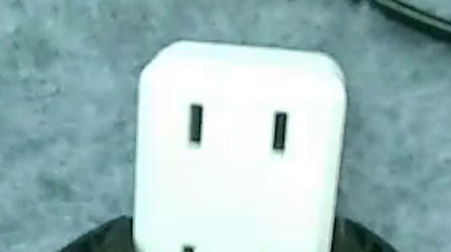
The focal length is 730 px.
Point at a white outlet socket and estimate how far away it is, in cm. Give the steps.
Pixel: (240, 217)
Edge pixels: (135, 209), (333, 225)
Span in pixels = √((333 − 135)² + (225 − 209)²) = 199 px
Real span ≈ 3.0 cm
Depth = focal length × real span ÷ span in pixels = 730 × 3.0 ÷ 199 = 11.0 cm
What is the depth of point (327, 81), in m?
0.10
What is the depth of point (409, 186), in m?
0.12
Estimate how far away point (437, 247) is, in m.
0.12
